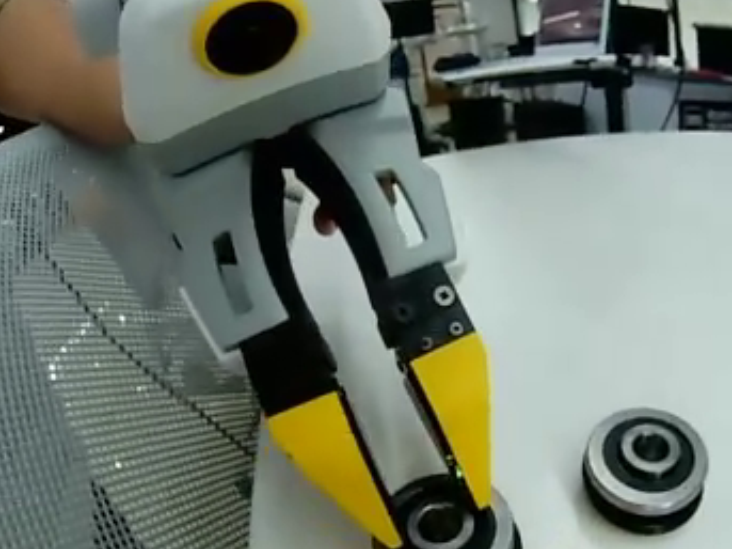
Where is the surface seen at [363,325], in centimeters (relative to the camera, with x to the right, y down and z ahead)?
(-0.1, 2.8, 25.1)

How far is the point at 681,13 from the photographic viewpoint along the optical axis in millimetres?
2605

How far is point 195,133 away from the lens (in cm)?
11.7

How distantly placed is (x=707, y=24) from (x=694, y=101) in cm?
143.9

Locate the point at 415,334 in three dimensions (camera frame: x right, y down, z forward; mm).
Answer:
(13, 16, 120)

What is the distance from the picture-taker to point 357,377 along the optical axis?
213 mm

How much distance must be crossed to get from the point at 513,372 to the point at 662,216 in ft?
0.723

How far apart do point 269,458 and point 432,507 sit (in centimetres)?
8.6

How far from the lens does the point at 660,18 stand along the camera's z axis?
1817 mm

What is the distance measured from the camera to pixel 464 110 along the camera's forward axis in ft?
10.583

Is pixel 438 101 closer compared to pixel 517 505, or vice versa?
pixel 517 505

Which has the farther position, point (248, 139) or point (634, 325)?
point (634, 325)

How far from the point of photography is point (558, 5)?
0.685m

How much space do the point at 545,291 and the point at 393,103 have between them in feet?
0.492

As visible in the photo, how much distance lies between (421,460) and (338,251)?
8.60 inches

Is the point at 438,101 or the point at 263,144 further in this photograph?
the point at 438,101

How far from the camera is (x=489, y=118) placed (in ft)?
10.179

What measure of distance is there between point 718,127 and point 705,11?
197.5 cm

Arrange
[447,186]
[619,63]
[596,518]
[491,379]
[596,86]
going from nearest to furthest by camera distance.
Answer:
[596,518], [491,379], [447,186], [619,63], [596,86]

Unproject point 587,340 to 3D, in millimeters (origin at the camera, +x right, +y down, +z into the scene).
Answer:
(105, 30, 195)

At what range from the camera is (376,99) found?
0.139 m

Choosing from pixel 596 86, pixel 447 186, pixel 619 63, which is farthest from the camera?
pixel 596 86

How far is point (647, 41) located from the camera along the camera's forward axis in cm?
188.0
